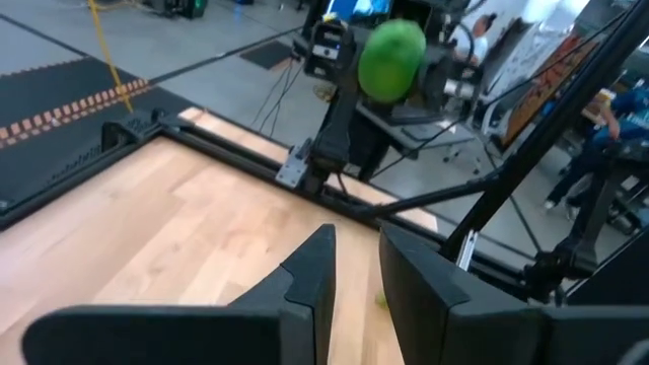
How far forward is the lime at pixel (390, 59), measured from the fingertips along where the gripper points? Reply in plain English. 6.4 in in the pointing direction.
Lateral offset direction of the lime at pixel (390, 59) relative to the TCP: left or right? Reply in plain English. Should be right.
How far vertically does the lime at pixel (390, 59) sit from the gripper's forward line, in the gripper's own frame? Reply in plain English. About 2.4 in up.
